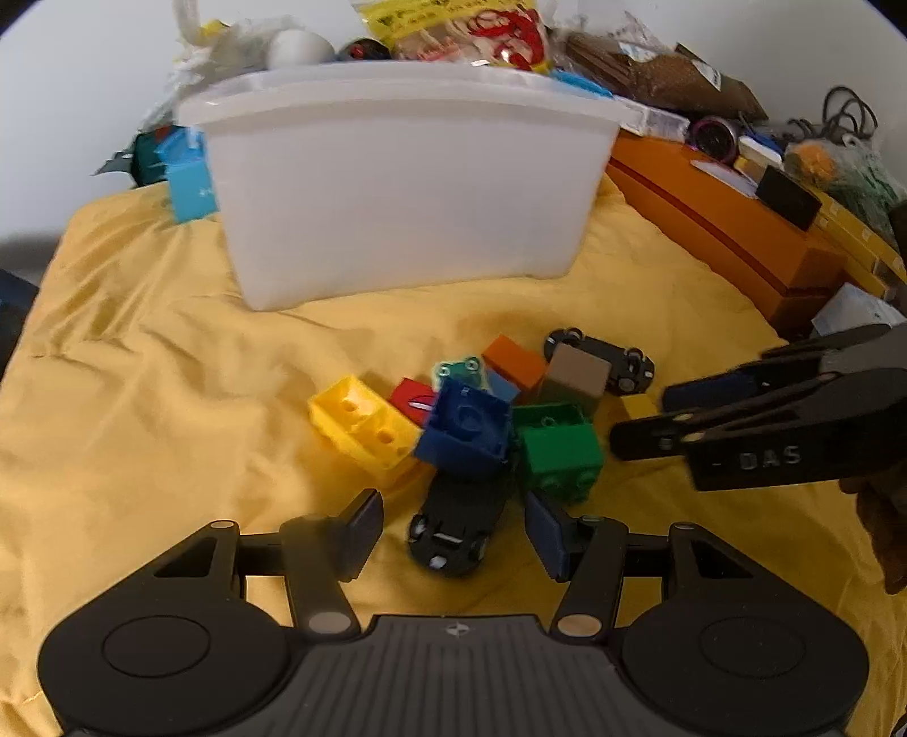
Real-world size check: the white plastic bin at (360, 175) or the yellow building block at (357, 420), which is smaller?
The yellow building block.

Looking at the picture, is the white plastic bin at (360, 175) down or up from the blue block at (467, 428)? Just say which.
Up.

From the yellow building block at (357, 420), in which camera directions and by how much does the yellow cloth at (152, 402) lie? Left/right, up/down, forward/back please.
11.9 cm left / 0.8 cm up / 0.1 cm forward.

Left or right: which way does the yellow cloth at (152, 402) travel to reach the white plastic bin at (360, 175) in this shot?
Right.

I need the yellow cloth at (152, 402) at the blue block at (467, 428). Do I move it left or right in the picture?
Right.

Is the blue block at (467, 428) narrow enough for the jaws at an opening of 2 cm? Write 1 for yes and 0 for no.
0

